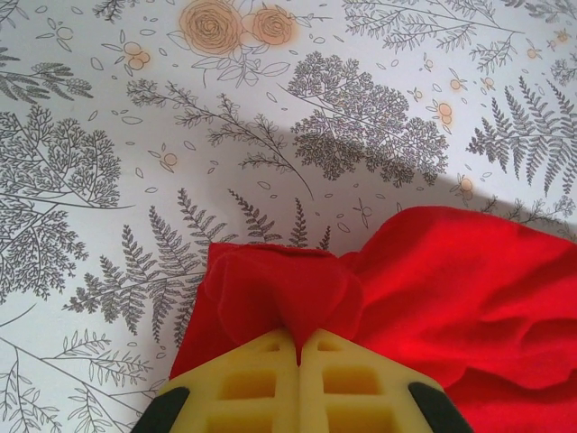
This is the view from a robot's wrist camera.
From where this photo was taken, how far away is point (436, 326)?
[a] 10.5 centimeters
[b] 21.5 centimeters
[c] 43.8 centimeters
b
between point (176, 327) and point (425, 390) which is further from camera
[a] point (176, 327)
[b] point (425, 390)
a
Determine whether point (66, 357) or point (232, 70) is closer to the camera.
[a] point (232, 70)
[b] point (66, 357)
b
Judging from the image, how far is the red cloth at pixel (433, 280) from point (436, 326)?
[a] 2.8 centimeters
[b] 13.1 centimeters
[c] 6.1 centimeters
a
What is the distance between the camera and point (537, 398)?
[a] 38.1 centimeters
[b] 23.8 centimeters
b
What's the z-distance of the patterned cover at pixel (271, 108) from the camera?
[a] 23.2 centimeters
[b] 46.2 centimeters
a
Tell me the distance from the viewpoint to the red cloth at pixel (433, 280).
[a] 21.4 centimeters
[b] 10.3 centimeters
a
